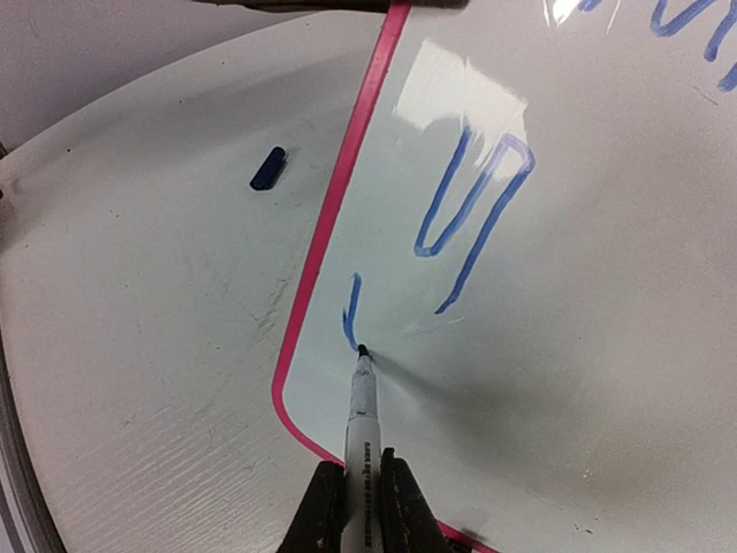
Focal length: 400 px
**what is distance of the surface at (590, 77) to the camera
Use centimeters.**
Approximately 8.0 centimeters.

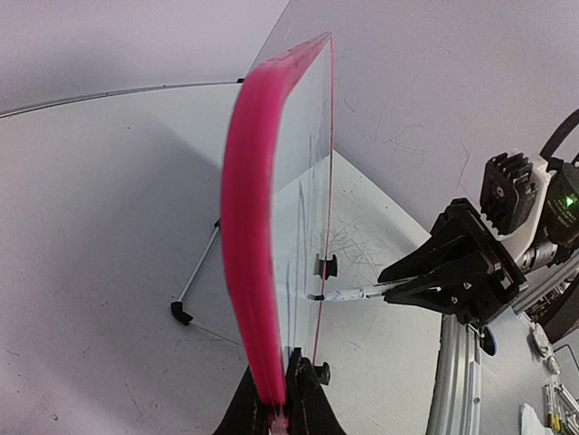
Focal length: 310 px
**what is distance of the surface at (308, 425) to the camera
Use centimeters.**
Approximately 5.9 centimeters.

